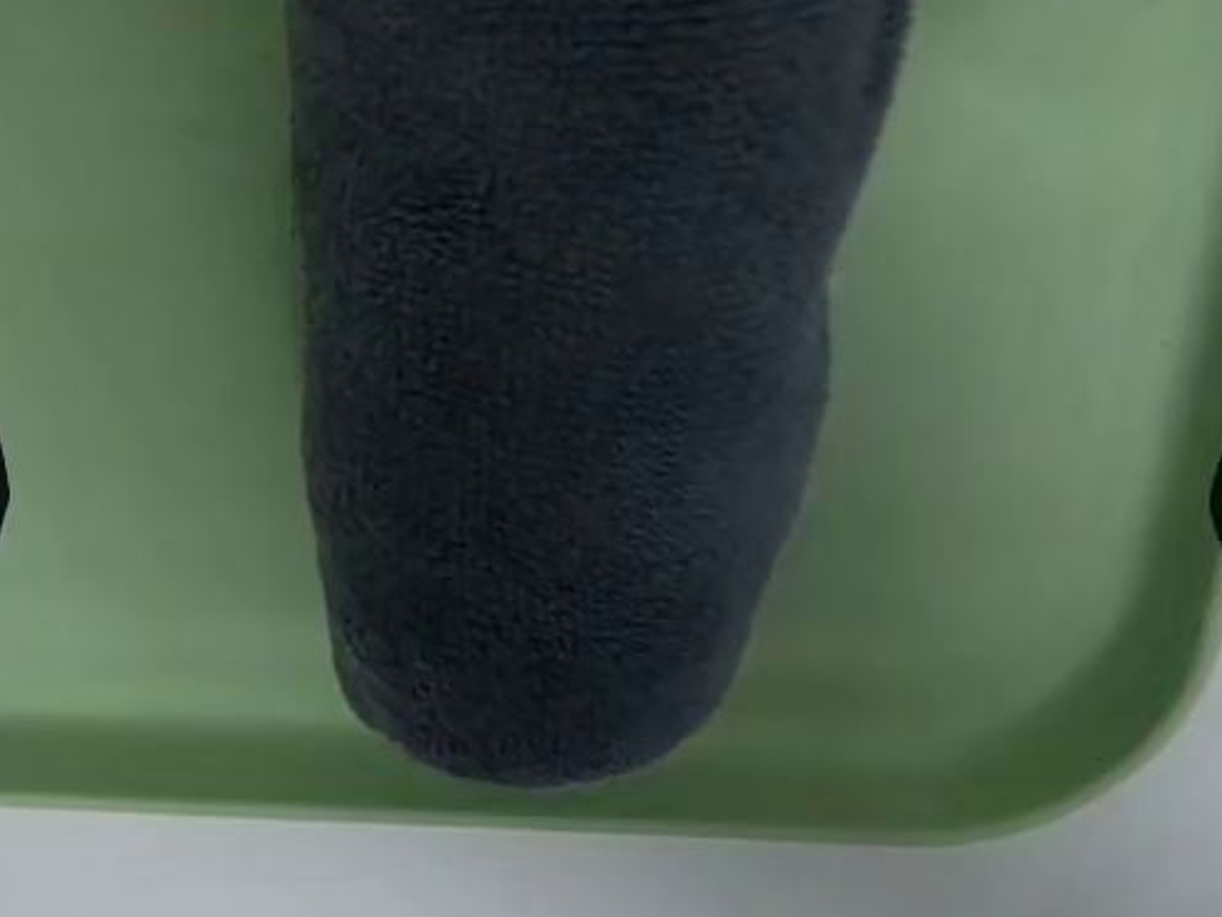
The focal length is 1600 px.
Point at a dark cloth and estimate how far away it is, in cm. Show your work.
Pixel: (601, 202)
Endpoints: (296, 211), (851, 211)
Apparent size = 851 − 296 = 555 px
Real size ≈ 5.2 cm
Distance from the camera = focal length × real size ÷ apparent size = 1600 × 5.2 ÷ 555 = 15.0 cm
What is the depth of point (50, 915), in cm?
26.2
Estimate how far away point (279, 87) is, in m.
0.182
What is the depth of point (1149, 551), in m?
0.201
